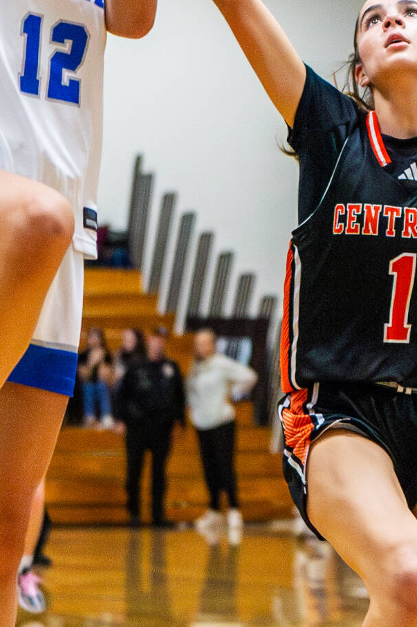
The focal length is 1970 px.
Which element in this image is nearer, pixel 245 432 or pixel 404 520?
pixel 404 520

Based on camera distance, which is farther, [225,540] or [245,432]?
[245,432]

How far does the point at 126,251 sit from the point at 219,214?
1549 mm

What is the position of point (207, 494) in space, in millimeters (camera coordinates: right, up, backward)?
(-4, -1765, -19570)

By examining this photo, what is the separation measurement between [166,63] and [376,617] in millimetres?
20818

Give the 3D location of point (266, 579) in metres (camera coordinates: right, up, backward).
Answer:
(0.34, -1.54, -11.66)

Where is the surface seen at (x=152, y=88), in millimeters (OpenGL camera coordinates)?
(-690, 2754, -24041)

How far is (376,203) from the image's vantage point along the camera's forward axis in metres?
3.85

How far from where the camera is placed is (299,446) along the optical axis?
3.85 metres

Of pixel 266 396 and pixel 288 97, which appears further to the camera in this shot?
pixel 266 396

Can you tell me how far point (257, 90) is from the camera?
80.9 feet

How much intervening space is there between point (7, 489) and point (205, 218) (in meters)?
20.8

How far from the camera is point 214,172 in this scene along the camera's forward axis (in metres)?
24.2

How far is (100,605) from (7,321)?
6840mm

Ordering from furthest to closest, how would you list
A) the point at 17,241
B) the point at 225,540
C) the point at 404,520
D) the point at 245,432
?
the point at 245,432, the point at 225,540, the point at 404,520, the point at 17,241

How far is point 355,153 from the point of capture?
3939 mm

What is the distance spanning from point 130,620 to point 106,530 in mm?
8890

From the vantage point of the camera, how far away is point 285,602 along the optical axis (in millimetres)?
10004

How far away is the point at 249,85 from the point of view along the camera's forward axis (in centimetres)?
2423

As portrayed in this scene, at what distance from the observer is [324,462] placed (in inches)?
147

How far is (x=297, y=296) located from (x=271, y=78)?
44 centimetres

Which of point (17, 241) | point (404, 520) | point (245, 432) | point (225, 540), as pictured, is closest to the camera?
point (17, 241)

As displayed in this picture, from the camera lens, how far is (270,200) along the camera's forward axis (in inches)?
957
